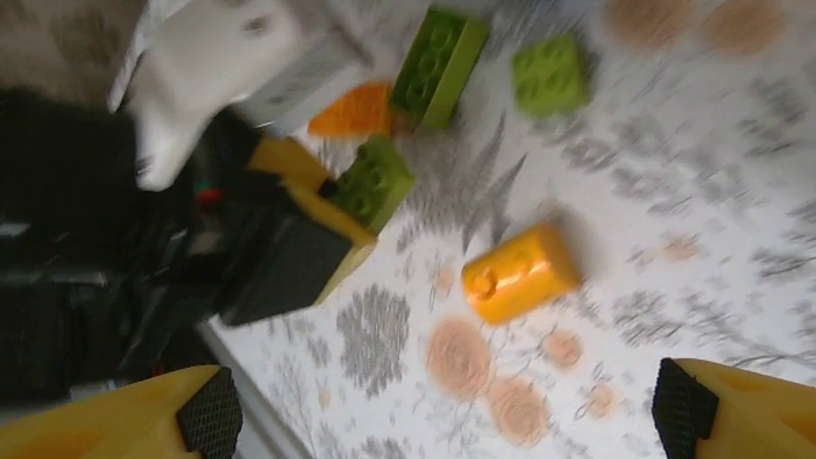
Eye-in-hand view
<question>Identify which of the green brick at (549, 68) and the chunky yellow lego at (531, 270) is farther from the gripper's fingertips.
A: the green brick
B: the chunky yellow lego</question>
<answer>A</answer>
<question>Would the gripper fingertips undershoot the green block at (450, 41) given a forward move of 50 centimetres?
A: No
B: Yes</question>
<answer>A</answer>
<question>Using the chunky yellow lego at (531, 270) as the origin, is the green block at (450, 41) up or down along the image's vertical axis?
A: down
B: up</question>
<answer>B</answer>
